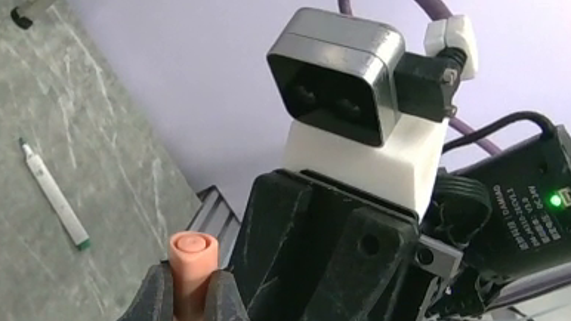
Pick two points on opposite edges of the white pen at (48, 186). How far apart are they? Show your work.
Real size ≈ 11.2 cm
Edge pixels: (19, 139), (86, 247)
Size in pixels = √((86 - 19)² + (247 - 139)²) = 127 px
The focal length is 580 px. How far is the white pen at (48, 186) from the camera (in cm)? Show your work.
Depth = focal length × real size / size in pixels = 580 × 11.2 / 127 = 51.1 cm
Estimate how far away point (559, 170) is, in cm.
23.0
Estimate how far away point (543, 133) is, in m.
0.243
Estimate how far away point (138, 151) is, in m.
0.682
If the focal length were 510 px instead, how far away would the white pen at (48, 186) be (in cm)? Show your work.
Depth = focal length × real size / size in pixels = 510 × 11.2 / 127 = 45.0 cm
